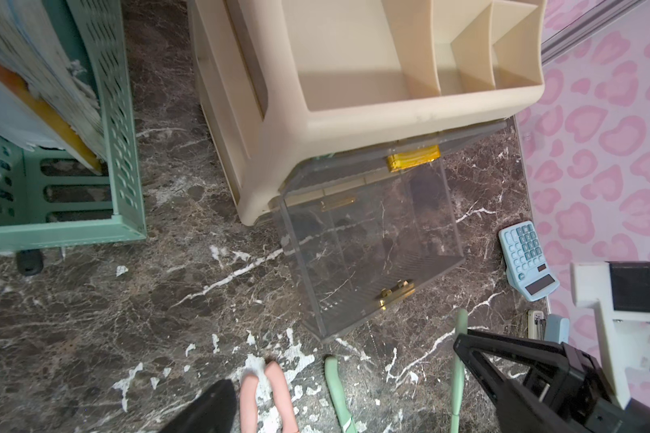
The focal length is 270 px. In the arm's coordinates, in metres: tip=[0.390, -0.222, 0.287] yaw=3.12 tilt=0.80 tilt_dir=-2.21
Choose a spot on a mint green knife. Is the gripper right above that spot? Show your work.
Mint green knife: pixel (330, 364)
Going straight down, the gripper lands at: (249, 317)
Gap right in the picture ≈ 0.102 m
Gap up in the picture ≈ -0.061 m
Picture right, in the arm's axes = (cos(yaw), sin(yaw)) = (cos(3.12), sin(3.12)) = (-1.000, 0.022)
Picture up, in the arm's axes = (-sin(yaw), cos(yaw)) = (-0.022, -1.000)
Move = gap right × picture right + gap up × picture up = 0.102 × (-1.000, 0.022) + (-0.061) × (-0.022, -1.000) = (-0.101, 0.063) m
Goal = tip + move = (0.390, -0.222) + (-0.101, 0.063) = (0.289, -0.159) m
Length of the move = √((-0.101)² + 0.063²) = 0.119 m
Lined up (within 0.02 m)? 0.119 ≥ 0.02, so no
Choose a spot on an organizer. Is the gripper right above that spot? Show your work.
Organizer: pixel (54, 205)
Going straight down, the gripper lands at: (249, 317)
Gap right in the picture ≈ -0.175 m
Gap up in the picture ≈ 0.105 m
Picture right, in the arm's axes = (cos(yaw), sin(yaw)) = (cos(3.12), sin(3.12)) = (-1.000, 0.022)
Picture up, in the arm's axes = (-sin(yaw), cos(yaw)) = (-0.022, -1.000)
Move = gap right × picture right + gap up × picture up = -0.175 × (-1.000, 0.022) + 0.105 × (-0.022, -1.000) = (0.173, -0.109) m
Goal = tip + move = (0.390, -0.222) + (0.173, -0.109) = (0.563, -0.331) m
Length of the move = √(0.173² + (-0.109)²) = 0.204 m
Lined up (within 0.02 m)? 0.204 ≥ 0.02, so no
